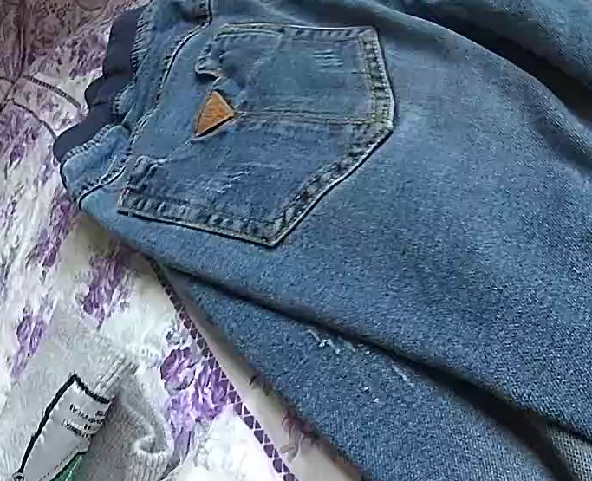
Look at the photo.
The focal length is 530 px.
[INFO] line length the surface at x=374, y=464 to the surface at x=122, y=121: 0.231 metres.
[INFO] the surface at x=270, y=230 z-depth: 0.180 metres.
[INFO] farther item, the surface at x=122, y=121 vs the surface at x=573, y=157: The surface at x=122, y=121.
